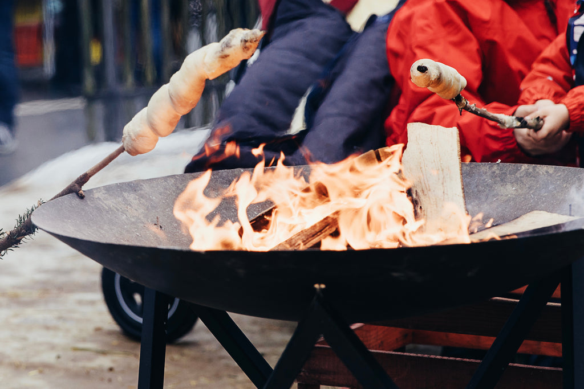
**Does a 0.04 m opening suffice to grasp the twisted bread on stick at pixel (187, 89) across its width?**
No.

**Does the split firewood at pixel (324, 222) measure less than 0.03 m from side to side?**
No.

